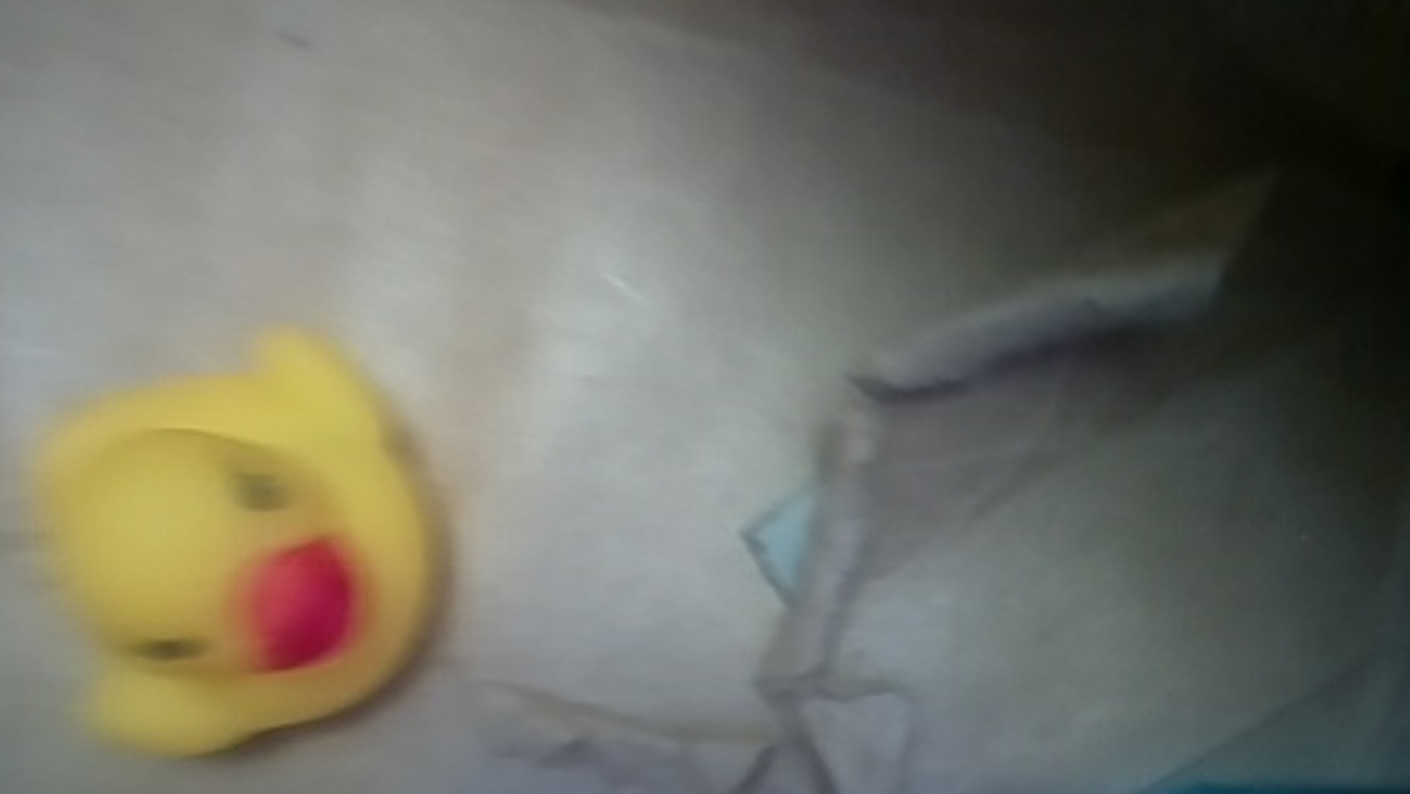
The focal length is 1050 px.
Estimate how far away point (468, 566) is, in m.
0.09
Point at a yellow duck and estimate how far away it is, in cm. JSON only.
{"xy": [239, 531], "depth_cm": 7.0}
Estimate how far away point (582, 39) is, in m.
0.10
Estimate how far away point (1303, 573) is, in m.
0.09
